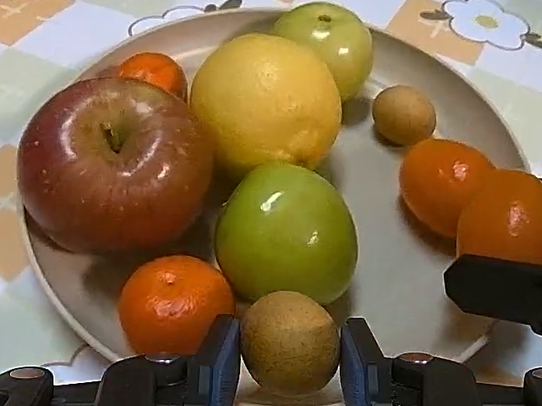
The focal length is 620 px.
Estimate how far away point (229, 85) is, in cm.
21.1
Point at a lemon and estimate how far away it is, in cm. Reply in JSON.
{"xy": [264, 95], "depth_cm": 20.9}
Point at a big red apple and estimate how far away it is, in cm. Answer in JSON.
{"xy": [113, 166], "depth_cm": 18.3}
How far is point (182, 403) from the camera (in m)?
0.103
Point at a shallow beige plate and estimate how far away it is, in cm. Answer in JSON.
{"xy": [396, 288], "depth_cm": 22.2}
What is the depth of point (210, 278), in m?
0.189
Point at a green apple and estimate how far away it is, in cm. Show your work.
Position in the image: (287, 232)
Endpoints: (215, 228), (356, 236)
Apparent size = √((356 − 215)² + (236 − 228)²) = 141 px
Actual size ≈ 4.5 cm
Depth = focal length × actual size ÷ apparent size = 620 × 4.5 ÷ 141 = 19.8 cm
